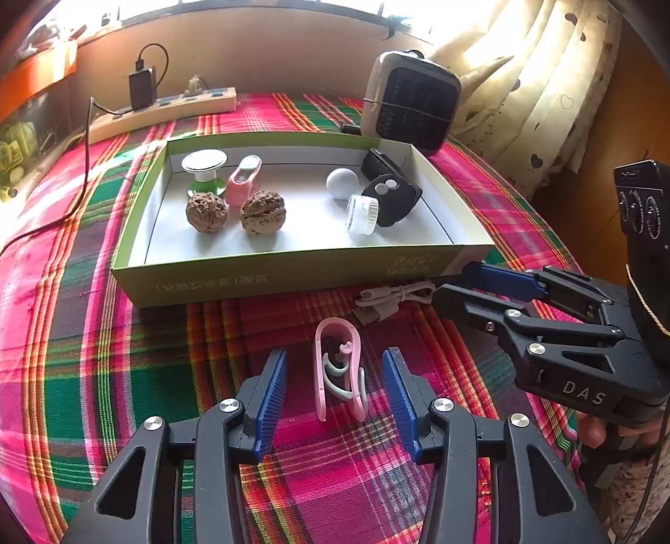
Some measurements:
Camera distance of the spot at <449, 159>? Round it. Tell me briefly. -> Relative to the camera, the spot at <449, 159> sits at a depth of 0.36 meters.
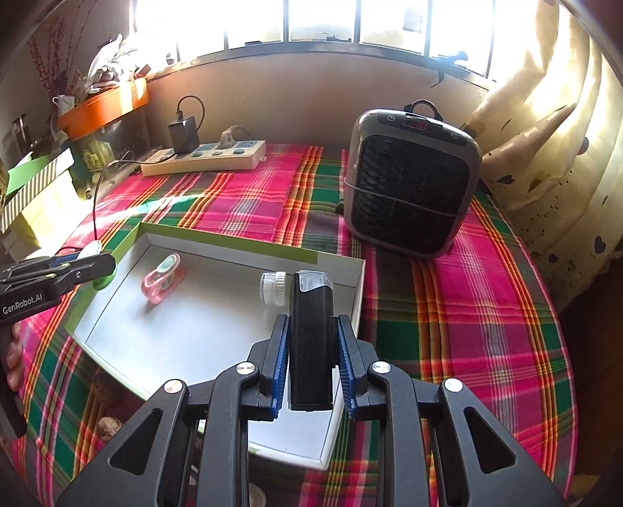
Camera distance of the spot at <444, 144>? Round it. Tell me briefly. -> Relative to the camera, the spot at <444, 144> sits at a depth of 0.15 meters.
